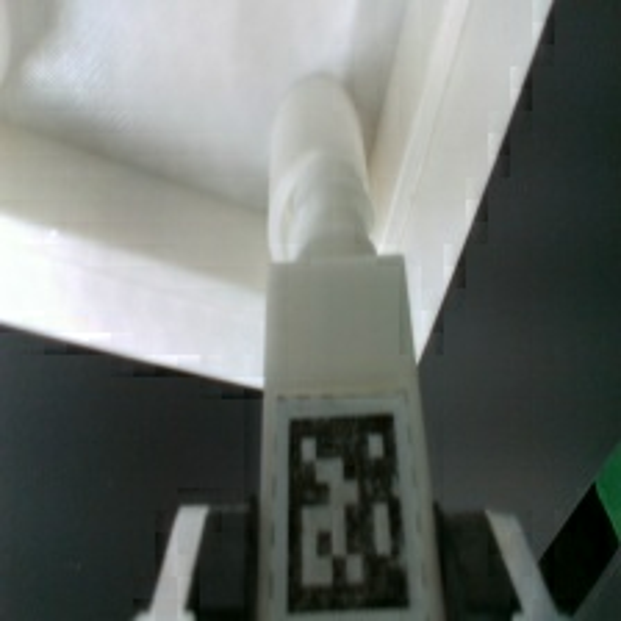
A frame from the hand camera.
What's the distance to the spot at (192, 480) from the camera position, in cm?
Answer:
~23.4 cm.
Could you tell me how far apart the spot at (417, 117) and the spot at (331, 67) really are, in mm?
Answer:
~35 mm.
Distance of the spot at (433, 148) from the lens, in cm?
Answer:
~12.8 cm.
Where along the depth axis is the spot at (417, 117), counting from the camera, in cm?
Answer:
~12.4 cm.
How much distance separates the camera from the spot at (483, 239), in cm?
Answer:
~18.0 cm.
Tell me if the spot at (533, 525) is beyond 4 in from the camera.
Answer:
Yes.
